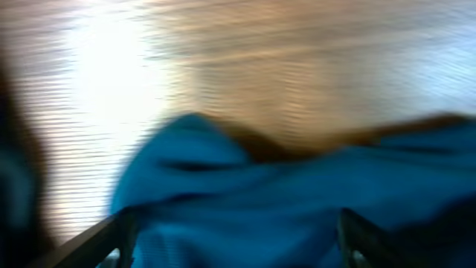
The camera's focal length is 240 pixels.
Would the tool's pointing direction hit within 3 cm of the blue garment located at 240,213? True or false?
True.
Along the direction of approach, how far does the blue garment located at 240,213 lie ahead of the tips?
18 mm.
